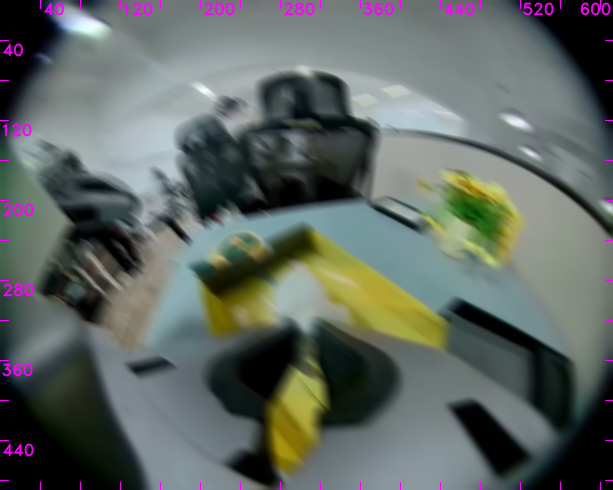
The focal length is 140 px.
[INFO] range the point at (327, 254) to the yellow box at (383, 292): 10.7 cm
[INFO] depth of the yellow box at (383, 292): 16.8 cm
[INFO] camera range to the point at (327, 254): 23.9 cm
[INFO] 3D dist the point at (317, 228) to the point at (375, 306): 21.6 cm
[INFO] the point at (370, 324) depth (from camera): 15.9 cm
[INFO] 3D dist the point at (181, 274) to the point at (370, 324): 35.2 cm
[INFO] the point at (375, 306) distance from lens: 17.6 cm
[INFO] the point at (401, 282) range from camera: 20.6 cm
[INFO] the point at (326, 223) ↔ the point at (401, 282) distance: 21.5 cm
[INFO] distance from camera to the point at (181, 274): 24.1 cm
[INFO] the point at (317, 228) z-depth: 33.9 cm
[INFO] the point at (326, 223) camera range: 35.3 cm
